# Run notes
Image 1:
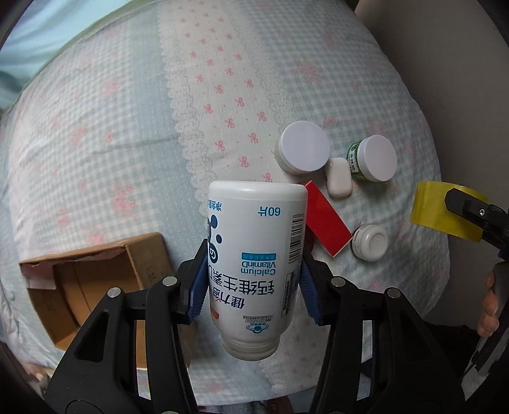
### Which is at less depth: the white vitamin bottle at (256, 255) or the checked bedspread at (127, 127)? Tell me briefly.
The white vitamin bottle, it seems.

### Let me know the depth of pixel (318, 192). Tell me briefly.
Maybe 237 millimeters.

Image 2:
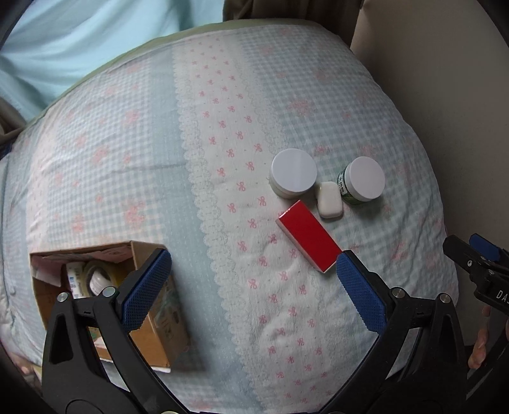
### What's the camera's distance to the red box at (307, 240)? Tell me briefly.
That's 260 millimeters.

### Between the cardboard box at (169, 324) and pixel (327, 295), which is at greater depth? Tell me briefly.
Pixel (327, 295), I'd say.

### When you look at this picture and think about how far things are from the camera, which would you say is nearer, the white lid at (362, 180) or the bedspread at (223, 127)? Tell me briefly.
The white lid is the nearer one.

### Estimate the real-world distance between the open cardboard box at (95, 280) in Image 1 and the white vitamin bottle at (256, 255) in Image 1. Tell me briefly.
The distance is about 339 millimeters.

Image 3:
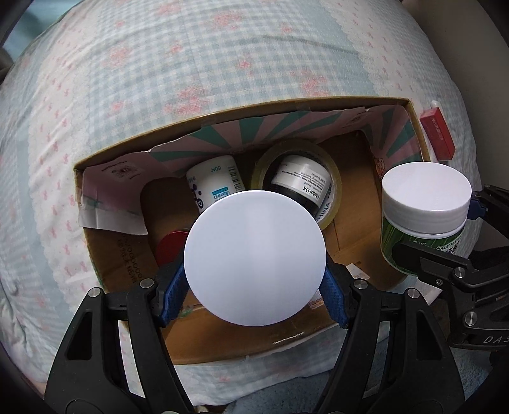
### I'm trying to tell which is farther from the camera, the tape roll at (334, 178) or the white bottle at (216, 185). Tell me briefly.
The tape roll lies farther out.

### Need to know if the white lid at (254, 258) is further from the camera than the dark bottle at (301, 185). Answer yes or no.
No.

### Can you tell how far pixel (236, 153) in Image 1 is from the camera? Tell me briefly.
The depth is 269 millimeters.

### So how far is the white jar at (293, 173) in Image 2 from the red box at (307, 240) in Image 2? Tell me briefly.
That's roughly 97 millimeters.

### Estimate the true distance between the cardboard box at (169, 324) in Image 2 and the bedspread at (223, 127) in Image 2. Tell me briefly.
Around 330 millimeters.

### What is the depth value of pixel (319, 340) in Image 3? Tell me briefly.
Depth: 223 millimeters.

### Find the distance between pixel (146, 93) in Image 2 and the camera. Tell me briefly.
Maybe 363 millimeters.

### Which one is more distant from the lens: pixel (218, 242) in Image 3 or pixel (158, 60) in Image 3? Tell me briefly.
It's pixel (158, 60) in Image 3.

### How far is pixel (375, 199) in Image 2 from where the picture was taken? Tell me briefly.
Approximately 307 millimeters.

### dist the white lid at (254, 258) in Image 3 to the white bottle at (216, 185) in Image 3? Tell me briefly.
Approximately 94 millimeters.

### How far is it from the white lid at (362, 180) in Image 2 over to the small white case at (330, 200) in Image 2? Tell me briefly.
Approximately 62 millimeters.

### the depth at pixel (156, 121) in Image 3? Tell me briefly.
It's roughly 198 millimeters from the lens.

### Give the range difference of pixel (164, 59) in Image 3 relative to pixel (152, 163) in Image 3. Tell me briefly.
52 millimeters farther.

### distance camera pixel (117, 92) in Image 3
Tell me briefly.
It's about 187 millimeters away.

